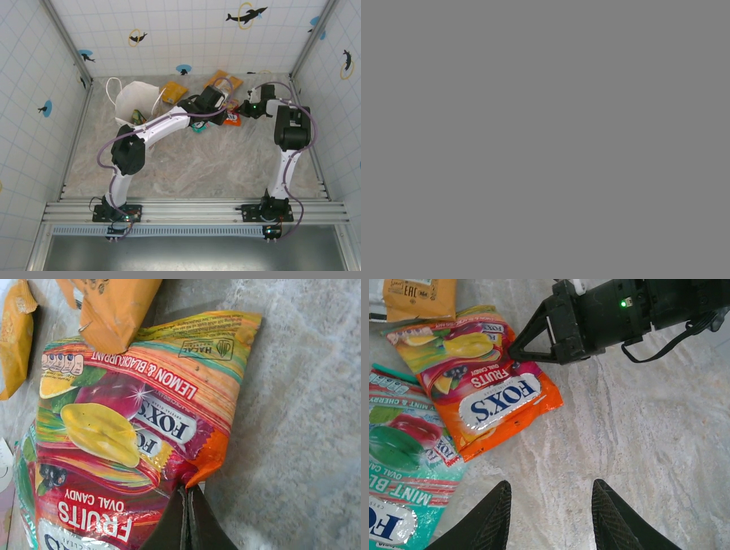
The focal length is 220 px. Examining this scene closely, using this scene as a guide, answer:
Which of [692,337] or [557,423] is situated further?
[692,337]

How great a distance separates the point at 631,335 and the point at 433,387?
0.631ft

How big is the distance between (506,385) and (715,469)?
0.311 m

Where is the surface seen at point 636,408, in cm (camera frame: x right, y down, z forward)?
(12.2, -1.0, 30.7)

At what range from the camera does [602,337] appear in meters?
0.205

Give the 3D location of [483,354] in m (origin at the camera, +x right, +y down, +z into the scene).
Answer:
(-0.070, -0.065, 0.238)

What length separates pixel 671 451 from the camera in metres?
0.303

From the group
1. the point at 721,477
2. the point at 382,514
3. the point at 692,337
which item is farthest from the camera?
the point at 692,337

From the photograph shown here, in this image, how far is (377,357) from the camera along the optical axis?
0.243 m

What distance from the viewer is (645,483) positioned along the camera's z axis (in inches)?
11.00

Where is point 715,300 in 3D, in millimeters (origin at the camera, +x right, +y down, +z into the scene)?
(113, -78, 149)

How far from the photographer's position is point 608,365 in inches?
12.47

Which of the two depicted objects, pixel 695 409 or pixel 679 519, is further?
pixel 695 409

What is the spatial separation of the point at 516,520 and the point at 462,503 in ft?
0.192

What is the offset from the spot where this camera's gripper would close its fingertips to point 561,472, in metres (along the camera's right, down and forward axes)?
(0.014, 0.034, 0.162)

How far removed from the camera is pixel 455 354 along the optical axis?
0.748 ft

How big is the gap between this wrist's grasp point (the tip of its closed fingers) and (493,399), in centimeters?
15.1

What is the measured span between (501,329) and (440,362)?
0.274ft

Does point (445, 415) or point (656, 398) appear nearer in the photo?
point (445, 415)

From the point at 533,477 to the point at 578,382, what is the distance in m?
0.137

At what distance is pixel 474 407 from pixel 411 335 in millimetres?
106

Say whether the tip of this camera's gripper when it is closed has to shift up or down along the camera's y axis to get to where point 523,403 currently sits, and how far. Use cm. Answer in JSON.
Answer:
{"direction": "up", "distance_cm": 4.6}

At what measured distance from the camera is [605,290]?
0.191m

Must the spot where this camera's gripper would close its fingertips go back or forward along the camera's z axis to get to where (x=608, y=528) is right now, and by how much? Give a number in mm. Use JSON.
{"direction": "back", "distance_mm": 21}

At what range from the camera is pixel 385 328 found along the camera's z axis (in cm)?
25.4

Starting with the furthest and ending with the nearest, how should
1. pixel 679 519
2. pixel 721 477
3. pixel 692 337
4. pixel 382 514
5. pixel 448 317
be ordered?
pixel 692 337 → pixel 721 477 → pixel 679 519 → pixel 448 317 → pixel 382 514

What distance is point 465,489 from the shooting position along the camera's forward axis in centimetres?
22.7
